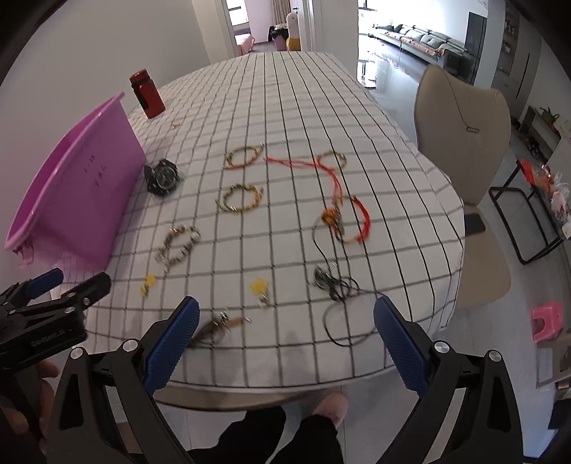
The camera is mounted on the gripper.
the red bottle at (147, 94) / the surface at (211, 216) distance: 585 mm
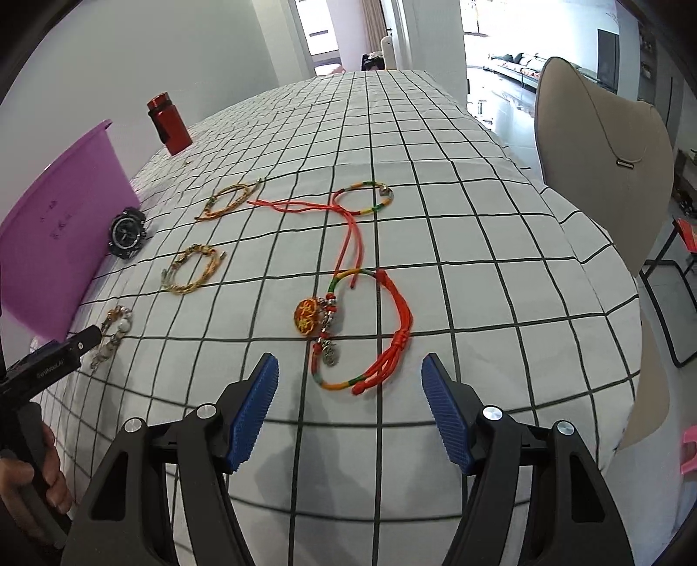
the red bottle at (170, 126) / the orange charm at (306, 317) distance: 712 mm
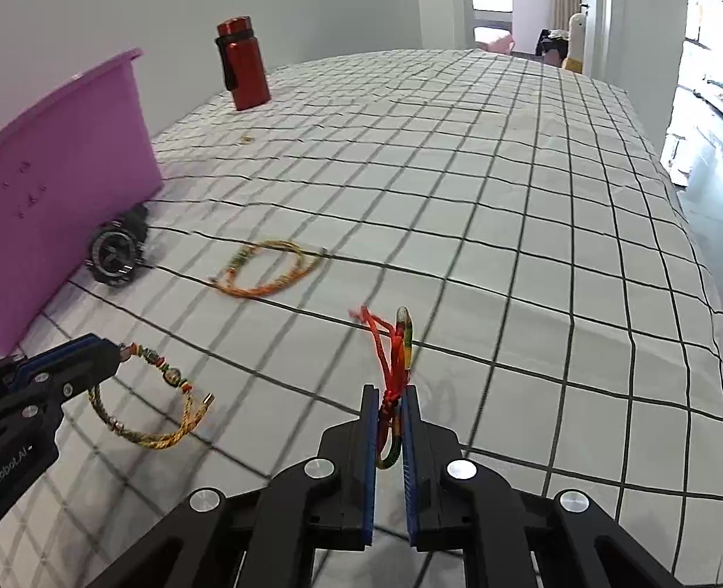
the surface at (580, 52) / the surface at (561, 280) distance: 3764 mm
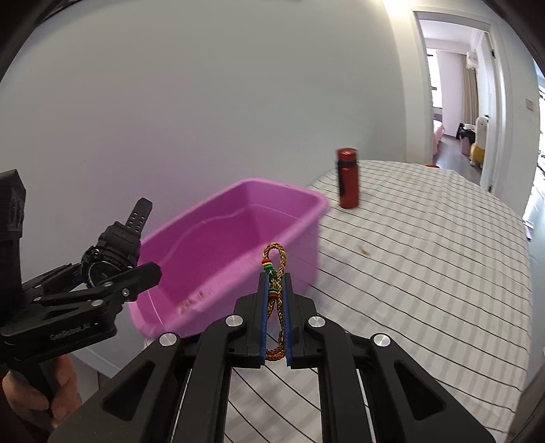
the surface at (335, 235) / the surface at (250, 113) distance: 419 mm
